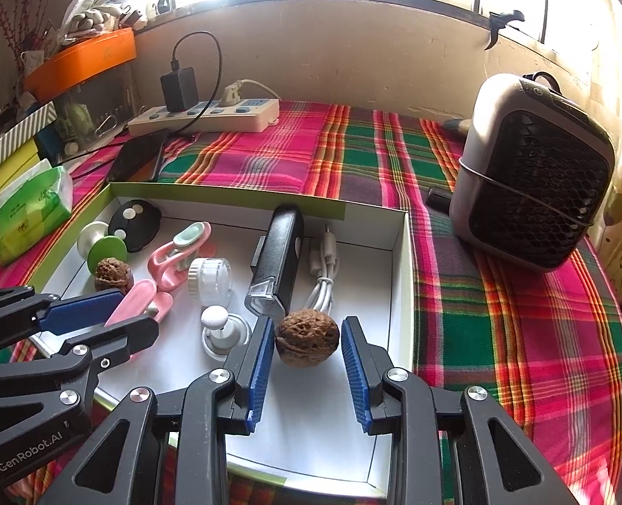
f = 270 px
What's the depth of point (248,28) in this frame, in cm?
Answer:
Around 34.0 cm.
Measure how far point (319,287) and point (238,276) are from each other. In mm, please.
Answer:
roughly 52 mm
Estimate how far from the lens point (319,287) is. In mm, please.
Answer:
Around 146 mm.
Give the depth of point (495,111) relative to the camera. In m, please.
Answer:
Point (495,111) sits about 0.113 m away.
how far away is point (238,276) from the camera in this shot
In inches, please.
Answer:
Depth: 6.4 in.
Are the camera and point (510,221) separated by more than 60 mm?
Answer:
yep
